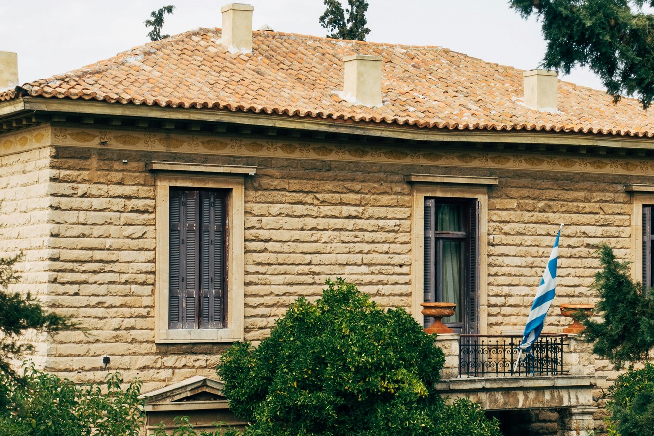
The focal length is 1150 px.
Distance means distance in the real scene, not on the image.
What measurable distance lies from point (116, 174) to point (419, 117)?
5234 mm

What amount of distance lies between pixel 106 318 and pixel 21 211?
2.17 metres

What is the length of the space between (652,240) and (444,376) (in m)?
6.15

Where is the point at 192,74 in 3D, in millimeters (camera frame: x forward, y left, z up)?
(19081, 2202, 2347)

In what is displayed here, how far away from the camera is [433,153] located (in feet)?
65.4

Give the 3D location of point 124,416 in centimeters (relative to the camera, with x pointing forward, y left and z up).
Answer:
(1428, 249, -246)

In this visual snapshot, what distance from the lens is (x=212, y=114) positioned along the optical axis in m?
17.8

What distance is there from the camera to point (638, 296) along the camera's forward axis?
37.9 feet

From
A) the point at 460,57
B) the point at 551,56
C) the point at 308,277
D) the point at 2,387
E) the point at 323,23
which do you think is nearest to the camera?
the point at 2,387

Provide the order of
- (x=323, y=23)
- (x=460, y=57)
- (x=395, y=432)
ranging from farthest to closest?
(x=323, y=23) → (x=460, y=57) → (x=395, y=432)

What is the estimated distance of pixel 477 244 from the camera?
2028cm

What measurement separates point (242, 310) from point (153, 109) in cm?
349

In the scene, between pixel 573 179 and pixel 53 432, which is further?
pixel 573 179

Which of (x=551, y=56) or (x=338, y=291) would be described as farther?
(x=338, y=291)

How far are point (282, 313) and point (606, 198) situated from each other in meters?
6.75

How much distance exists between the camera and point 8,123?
1811cm

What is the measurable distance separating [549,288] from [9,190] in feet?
28.8

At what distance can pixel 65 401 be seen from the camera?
13.9 metres

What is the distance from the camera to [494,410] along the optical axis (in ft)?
62.3

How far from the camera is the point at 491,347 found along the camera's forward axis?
19.5 meters

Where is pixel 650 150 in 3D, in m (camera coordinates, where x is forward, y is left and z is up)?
(21.27, -6.04, 1.27)

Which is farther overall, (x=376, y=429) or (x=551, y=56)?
(x=376, y=429)

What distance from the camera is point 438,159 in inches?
787
